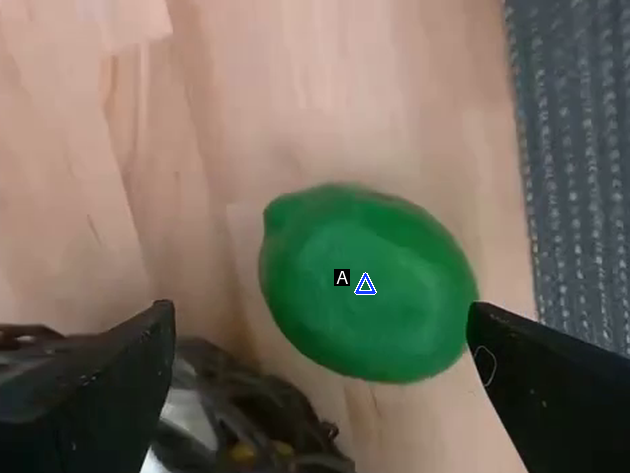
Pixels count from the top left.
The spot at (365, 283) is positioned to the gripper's right.
